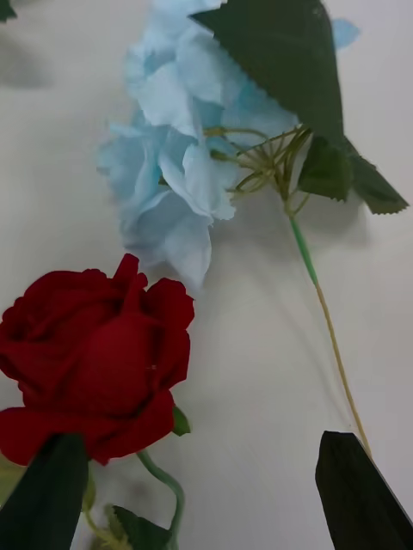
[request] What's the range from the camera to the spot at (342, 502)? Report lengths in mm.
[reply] 90 millimeters
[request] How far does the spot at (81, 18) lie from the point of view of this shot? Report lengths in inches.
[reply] 7 inches
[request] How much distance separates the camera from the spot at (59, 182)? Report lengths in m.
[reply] 0.18 meters
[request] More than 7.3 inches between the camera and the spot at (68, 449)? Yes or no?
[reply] No
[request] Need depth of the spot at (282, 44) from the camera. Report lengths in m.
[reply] 0.12 meters
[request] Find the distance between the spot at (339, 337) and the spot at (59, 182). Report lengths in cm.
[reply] 20 centimeters
